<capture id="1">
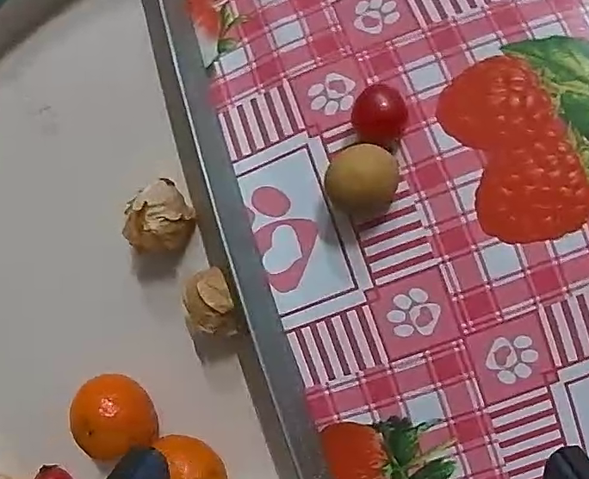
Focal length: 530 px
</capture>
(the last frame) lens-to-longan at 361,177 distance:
0.19 m
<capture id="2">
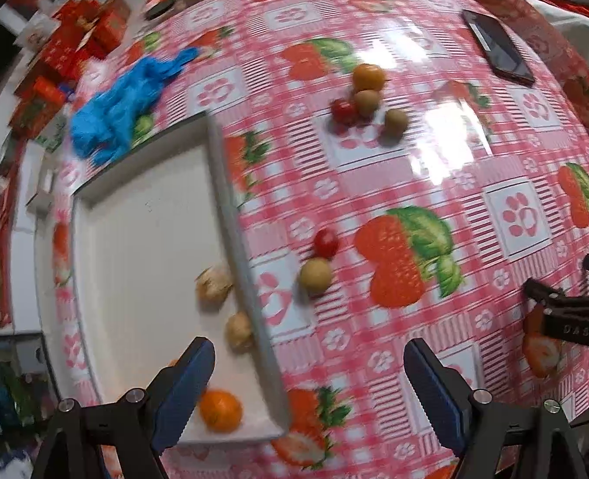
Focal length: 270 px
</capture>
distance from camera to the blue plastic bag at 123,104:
0.27 m
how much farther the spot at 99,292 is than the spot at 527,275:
0.07 m
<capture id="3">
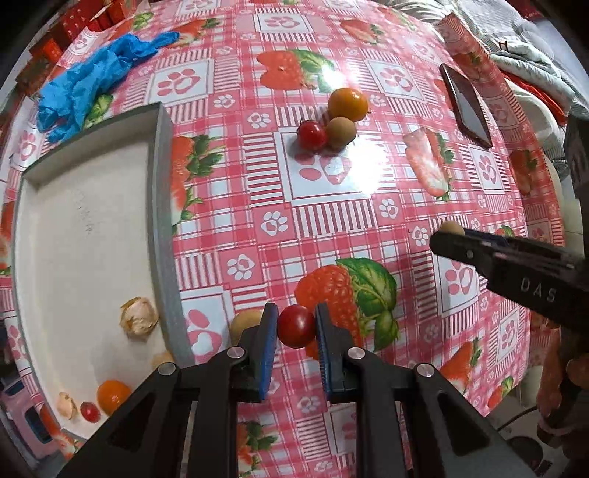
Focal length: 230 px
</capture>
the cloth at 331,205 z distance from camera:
0.18 m
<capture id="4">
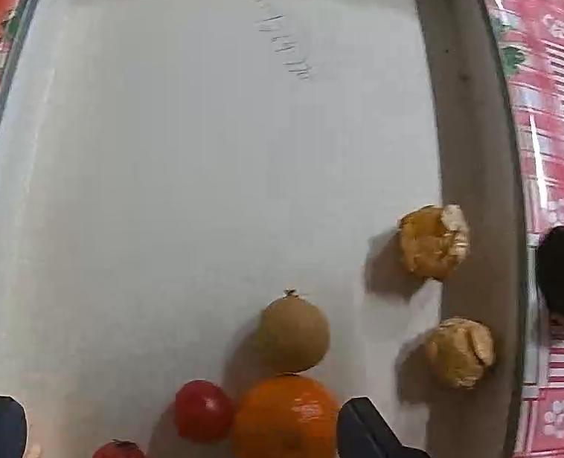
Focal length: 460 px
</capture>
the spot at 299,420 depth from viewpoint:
0.14 m
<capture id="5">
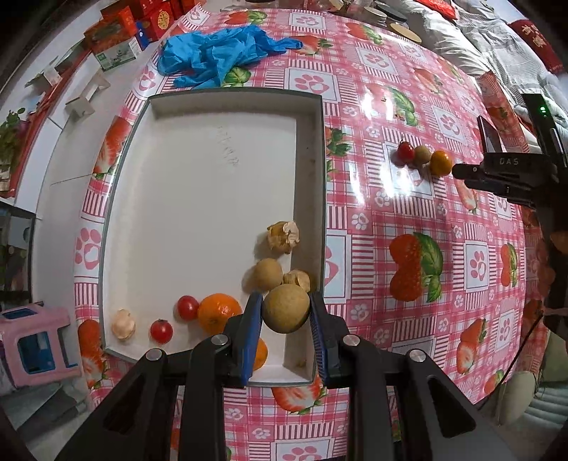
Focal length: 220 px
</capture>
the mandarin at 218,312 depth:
0.16 m
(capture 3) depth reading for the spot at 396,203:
0.19 m
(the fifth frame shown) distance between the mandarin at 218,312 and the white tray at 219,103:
0.23 m
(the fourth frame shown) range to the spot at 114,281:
0.18 m
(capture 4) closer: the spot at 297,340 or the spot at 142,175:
the spot at 297,340
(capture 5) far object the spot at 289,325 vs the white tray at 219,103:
the white tray at 219,103
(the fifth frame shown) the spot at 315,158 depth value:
0.22 m
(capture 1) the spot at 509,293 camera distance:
0.18 m
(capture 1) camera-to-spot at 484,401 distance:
0.18 m
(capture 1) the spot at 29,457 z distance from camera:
0.25 m
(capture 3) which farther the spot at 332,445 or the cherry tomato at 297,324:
the spot at 332,445
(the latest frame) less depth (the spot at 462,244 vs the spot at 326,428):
the spot at 326,428
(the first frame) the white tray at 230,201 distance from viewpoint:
0.21 m
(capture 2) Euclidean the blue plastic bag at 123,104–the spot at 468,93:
0.42 m
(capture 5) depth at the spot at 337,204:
0.22 m
